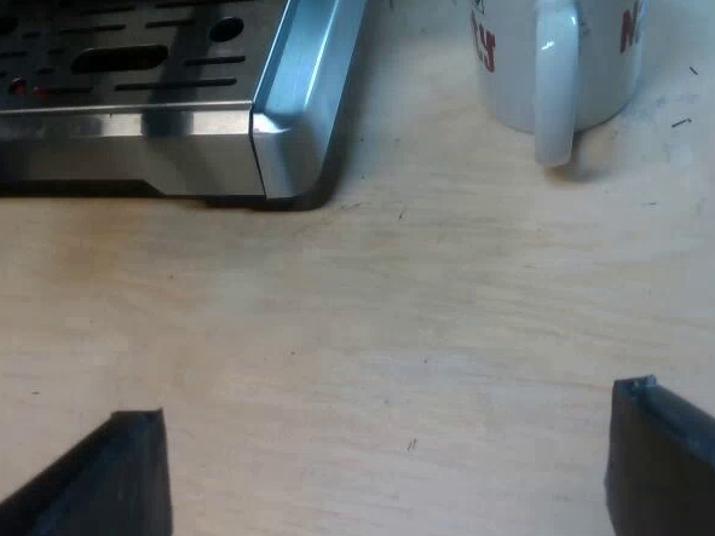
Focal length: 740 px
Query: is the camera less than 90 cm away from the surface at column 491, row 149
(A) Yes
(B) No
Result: (A)
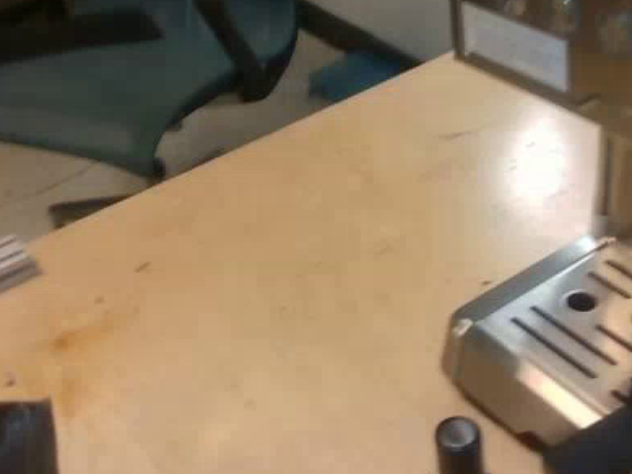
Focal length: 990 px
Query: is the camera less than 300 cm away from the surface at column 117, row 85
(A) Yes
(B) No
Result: (A)
